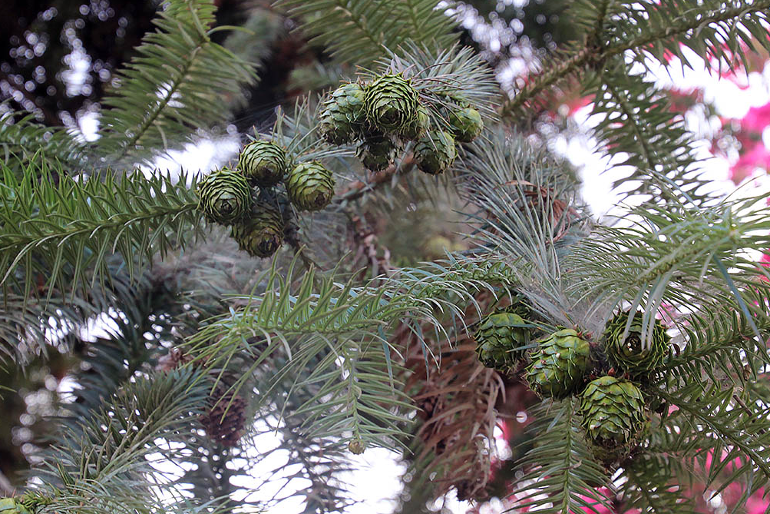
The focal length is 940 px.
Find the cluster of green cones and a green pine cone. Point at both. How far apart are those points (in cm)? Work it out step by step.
Cluster of green cones: pixel (583, 370), depth ≈ 39.9 cm
Green pine cone: pixel (613, 412), depth ≈ 38.5 cm
Difference in the image plane ≈ 1.7 cm
Depth difference = 39.9 - 38.5 = 1.4 cm
Distance = sqrt(difference in the image plane^2 + depth difference^2) = sqrt(1.7^2 + 1.4^2) = 2.2 cm
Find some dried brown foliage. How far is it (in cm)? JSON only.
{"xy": [454, 412], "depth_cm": 50.2}
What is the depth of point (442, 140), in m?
0.453
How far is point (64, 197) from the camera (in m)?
0.446
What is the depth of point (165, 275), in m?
0.591
